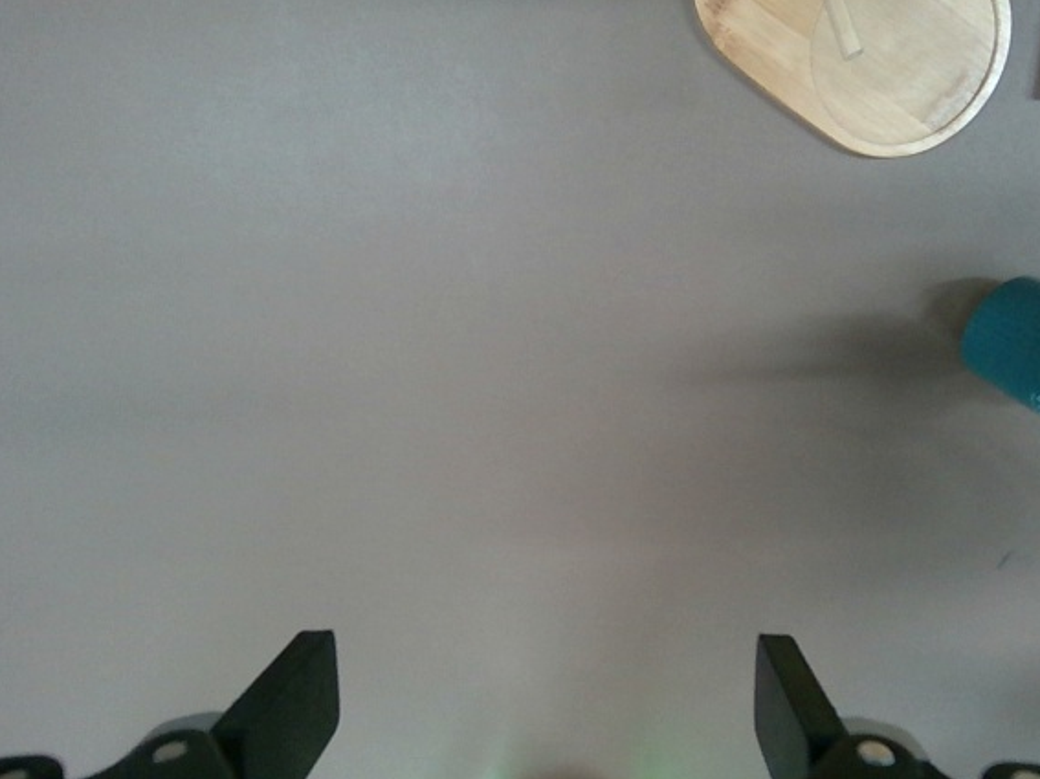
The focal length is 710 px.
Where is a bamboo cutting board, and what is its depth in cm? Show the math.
Position in the image: (885, 52)
Edges: (729, 58), (1004, 58)
Apparent span = 1004 - 729 = 275 px
Physical span ≈ 18.0 cm
Depth = focal length × physical span / apparent span = 710 × 18.0 / 275 = 46.5 cm
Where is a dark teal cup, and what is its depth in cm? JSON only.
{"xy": [1015, 334], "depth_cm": 47.7}
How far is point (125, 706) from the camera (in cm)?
67.5
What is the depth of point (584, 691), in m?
0.65
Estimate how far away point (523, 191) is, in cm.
50.8
